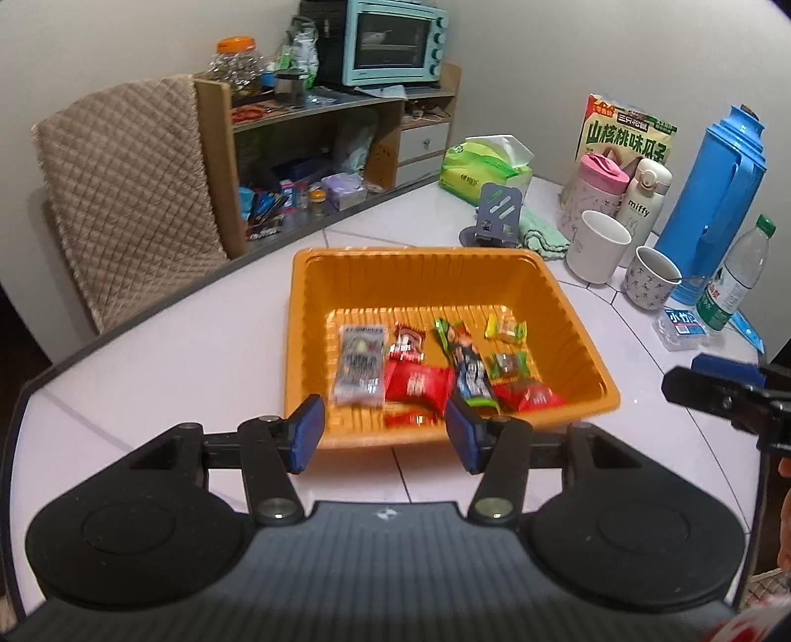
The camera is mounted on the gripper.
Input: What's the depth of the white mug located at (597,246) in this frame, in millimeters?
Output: Approx. 444 mm.
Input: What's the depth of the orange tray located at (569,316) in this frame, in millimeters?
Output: Approx. 337 mm.
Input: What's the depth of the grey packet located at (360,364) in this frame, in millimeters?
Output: Approx. 327 mm.
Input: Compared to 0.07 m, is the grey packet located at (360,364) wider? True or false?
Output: False.
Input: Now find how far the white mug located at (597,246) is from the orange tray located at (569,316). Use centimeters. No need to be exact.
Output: Approx. 18 cm.
